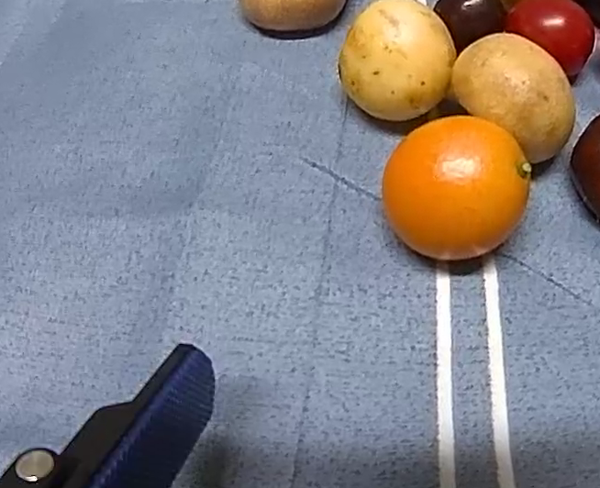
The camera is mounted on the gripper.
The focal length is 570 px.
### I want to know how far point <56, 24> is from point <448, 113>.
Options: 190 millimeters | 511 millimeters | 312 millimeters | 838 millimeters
190 millimeters

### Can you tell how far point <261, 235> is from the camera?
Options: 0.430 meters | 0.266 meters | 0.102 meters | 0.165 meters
0.165 meters

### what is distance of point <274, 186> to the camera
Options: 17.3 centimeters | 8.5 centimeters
17.3 centimeters

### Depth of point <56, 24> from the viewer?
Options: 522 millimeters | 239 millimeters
239 millimeters

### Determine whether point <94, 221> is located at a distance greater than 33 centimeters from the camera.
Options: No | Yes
No

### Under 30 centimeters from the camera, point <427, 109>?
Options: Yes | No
Yes

